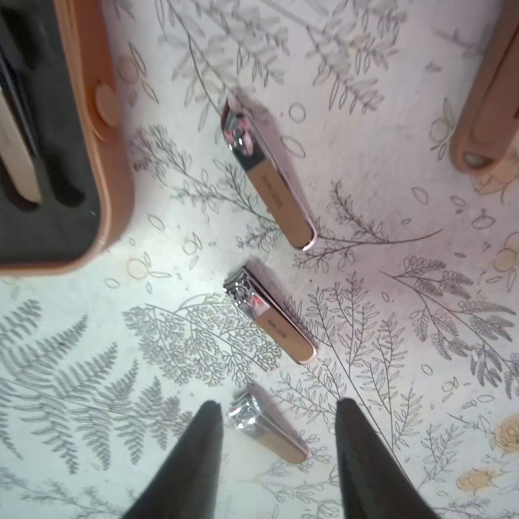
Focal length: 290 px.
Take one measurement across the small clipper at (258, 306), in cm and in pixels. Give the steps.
Actual span: about 5.6 cm
Endpoints: (231, 275), (307, 362)
Span in pixels = sqrt((307 - 231)^2 + (362 - 275)^2) = 116 px
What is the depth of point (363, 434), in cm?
7.8
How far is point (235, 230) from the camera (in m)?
0.12
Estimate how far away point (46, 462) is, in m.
0.17
